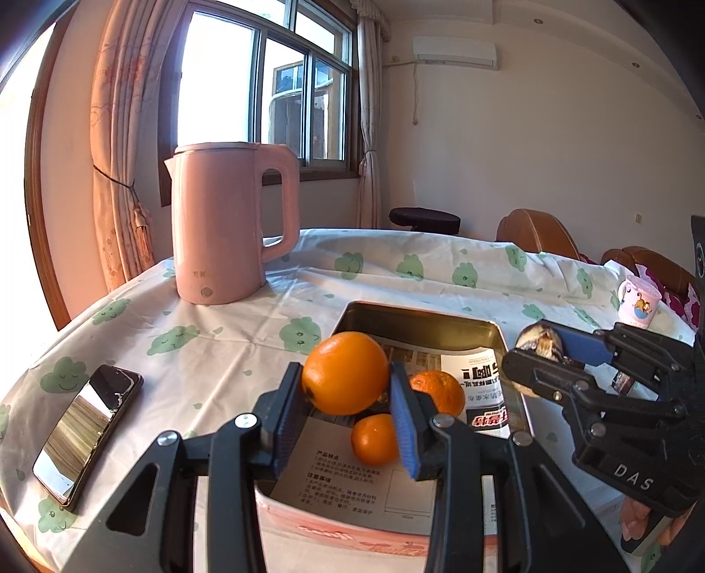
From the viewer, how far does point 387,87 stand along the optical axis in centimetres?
198.7

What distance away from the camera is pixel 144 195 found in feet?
2.346

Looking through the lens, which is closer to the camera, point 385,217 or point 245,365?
point 245,365

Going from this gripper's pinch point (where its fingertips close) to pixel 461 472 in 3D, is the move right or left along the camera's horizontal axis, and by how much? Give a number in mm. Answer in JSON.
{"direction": "right", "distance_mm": 30}

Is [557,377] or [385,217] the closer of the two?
[557,377]

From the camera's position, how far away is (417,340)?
264mm

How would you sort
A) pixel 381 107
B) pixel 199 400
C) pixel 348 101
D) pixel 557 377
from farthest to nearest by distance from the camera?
pixel 381 107, pixel 348 101, pixel 199 400, pixel 557 377

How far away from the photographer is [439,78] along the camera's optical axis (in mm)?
1747

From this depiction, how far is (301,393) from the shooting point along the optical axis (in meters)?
0.104

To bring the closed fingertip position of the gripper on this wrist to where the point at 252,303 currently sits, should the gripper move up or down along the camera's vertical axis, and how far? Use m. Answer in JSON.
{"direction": "up", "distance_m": 0.033}

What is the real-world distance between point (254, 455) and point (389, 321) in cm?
21.0

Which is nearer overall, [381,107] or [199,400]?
[199,400]

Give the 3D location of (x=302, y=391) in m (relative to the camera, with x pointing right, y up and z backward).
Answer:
(-0.017, -0.037, -0.106)

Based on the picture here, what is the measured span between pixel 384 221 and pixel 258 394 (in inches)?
98.10

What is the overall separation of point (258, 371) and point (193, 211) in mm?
214

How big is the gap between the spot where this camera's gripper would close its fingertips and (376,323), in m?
0.141

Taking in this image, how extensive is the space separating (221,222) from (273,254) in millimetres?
95

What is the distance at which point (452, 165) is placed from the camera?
209.7cm

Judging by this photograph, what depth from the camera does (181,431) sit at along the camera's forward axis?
0.524 feet

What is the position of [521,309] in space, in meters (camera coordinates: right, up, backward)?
(0.268, -0.011, -0.348)

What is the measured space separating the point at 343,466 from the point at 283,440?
0.102m

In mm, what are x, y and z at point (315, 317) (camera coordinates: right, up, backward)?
(-35, -18, -315)

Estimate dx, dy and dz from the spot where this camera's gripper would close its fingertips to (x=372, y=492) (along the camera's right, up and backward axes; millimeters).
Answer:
(17, -82, -5)

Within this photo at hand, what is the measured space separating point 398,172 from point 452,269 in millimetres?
2305

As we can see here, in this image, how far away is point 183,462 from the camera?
0.059 metres

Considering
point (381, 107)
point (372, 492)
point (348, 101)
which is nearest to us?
point (372, 492)

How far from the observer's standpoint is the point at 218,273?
1.064 feet
